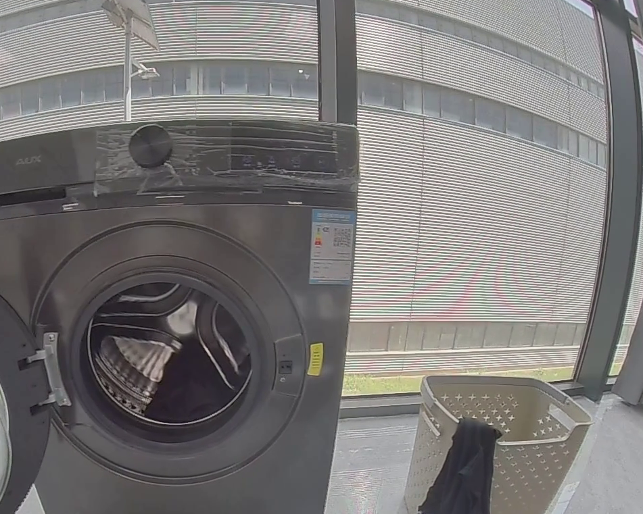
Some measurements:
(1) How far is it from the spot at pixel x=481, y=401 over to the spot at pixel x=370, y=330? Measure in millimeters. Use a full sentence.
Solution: From the spot at pixel x=481, y=401 to the spot at pixel x=370, y=330 it is 499 mm.
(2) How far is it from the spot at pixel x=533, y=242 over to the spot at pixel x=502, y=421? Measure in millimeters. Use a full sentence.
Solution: From the spot at pixel x=533, y=242 to the spot at pixel x=502, y=421 it is 862 mm.
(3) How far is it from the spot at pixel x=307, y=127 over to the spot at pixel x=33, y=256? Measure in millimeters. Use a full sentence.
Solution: From the spot at pixel x=307, y=127 to the spot at pixel x=33, y=256 it is 446 mm.
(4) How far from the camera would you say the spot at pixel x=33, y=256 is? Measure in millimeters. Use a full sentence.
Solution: From the lens, the spot at pixel x=33, y=256 is about 416 mm away.
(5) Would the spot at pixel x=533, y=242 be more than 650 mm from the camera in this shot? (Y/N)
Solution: Y
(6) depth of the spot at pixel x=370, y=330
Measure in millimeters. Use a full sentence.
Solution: The spot at pixel x=370, y=330 sits 1284 mm from the camera.
